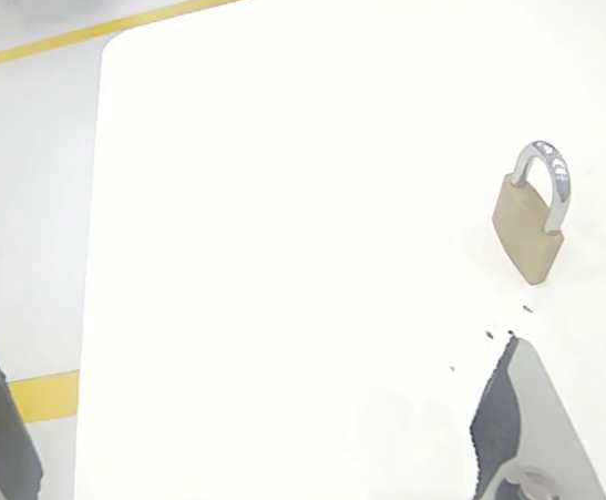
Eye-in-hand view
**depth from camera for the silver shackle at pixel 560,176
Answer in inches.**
about 9 inches

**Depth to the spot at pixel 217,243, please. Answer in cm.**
about 31 centimetres

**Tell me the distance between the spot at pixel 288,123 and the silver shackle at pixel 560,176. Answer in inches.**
about 7 inches

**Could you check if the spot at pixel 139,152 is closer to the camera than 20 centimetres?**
no

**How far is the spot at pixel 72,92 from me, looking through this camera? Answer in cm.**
about 175 centimetres

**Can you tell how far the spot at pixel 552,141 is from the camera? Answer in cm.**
about 33 centimetres

